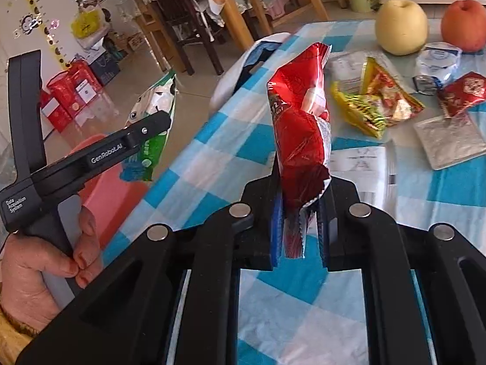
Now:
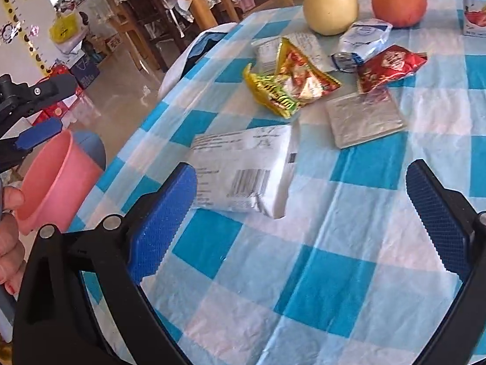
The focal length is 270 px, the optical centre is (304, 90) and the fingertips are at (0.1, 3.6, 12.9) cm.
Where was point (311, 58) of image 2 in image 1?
[395, 79]
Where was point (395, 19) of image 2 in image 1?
[464, 44]
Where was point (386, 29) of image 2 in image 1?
[457, 54]
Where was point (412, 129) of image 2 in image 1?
out of view
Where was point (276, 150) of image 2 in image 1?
[376, 172]
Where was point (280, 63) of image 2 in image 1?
[367, 83]
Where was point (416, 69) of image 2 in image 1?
out of view
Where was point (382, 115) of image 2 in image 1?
[468, 138]
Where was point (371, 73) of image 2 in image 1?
[454, 98]
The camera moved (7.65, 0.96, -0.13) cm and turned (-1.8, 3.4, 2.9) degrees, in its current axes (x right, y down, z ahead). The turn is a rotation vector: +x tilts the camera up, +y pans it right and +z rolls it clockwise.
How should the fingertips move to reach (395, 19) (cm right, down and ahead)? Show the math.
Match in image 1: (464, 44)
Lens distortion: too large to triangulate
Estimated depth ≈ 32.5 cm
Right of the camera ≈ 11.7 cm
Down from the camera ≈ -9.1 cm
From the fingertips = (right, down, depth) − fingertips = (11.7, -9.1, 32.5) − (0.1, 3.6, 12.9) = (11.6, -12.7, 19.6) cm
Between the fingers? no
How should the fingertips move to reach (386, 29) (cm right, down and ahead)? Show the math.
Match in image 1: (457, 54)
Lens distortion: too large to triangulate
Estimated depth ≈ 31.9 cm
Right of the camera ≈ 10.3 cm
Down from the camera ≈ -7.6 cm
From the fingertips = (right, down, depth) − fingertips = (10.3, -7.6, 31.9) − (0.1, 3.6, 12.9) = (10.2, -11.2, 19.0) cm
Between the fingers? no
